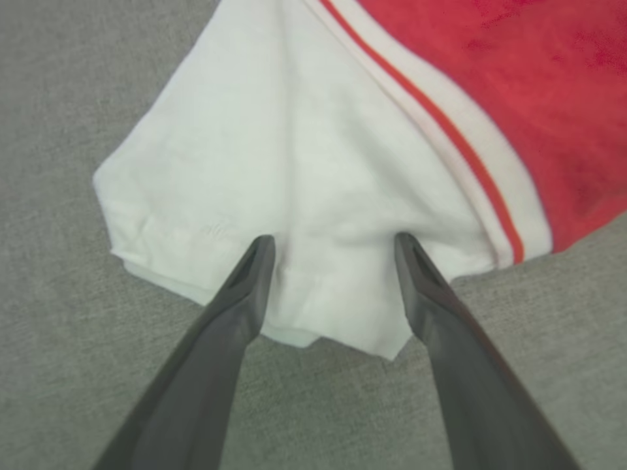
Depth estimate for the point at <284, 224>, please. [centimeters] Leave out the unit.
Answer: 10.4
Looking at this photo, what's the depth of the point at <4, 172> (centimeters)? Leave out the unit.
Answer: 11.2
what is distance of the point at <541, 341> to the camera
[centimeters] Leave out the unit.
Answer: 10.2
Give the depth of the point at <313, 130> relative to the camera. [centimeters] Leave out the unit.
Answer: 10.4
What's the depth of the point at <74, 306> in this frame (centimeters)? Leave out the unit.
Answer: 10.7
